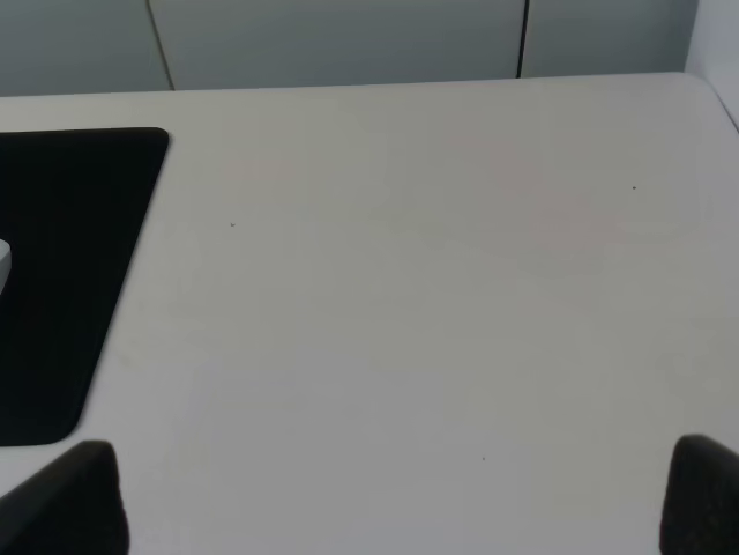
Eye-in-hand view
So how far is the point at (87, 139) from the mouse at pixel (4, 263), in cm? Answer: It's about 15.2 cm.
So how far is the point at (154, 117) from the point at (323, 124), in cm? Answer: It's about 15.0 cm.
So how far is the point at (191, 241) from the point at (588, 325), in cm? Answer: It's about 28.8 cm.
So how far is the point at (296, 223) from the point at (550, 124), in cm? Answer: It's about 24.3 cm.
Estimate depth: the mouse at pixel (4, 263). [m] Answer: About 0.496 m.
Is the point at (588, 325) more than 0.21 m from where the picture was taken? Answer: Yes
